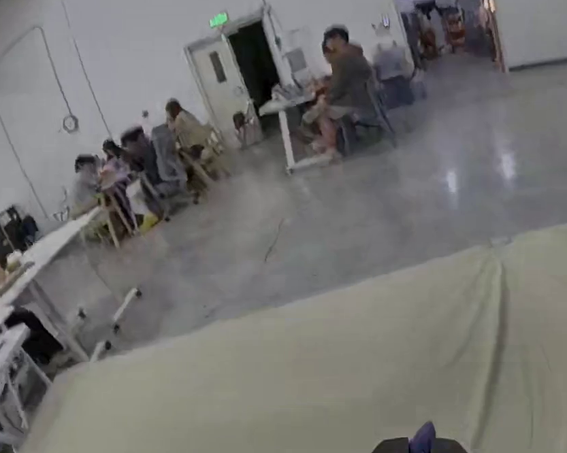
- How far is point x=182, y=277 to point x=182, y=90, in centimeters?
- Straight line: 468cm.
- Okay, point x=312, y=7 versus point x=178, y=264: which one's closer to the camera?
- Point x=178, y=264, by the look of it.
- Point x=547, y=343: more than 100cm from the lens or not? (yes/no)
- No
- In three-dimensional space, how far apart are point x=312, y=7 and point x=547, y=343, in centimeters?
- It comes to 647cm.
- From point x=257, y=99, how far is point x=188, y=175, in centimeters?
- 243cm or so.
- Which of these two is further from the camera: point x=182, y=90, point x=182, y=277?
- The farther one is point x=182, y=90.
